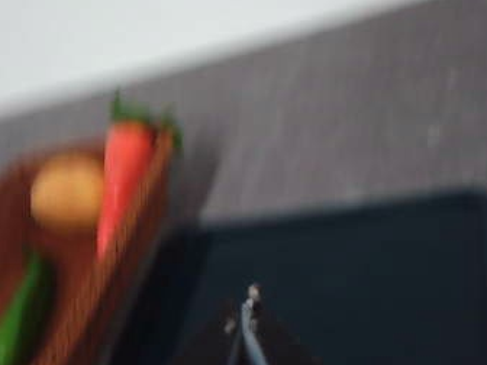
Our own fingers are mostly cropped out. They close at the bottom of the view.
Align with the green pepper: left or right? Left.
In this picture, how far from the camera is the green pepper, in centimeters? 48.3 cm from the camera.
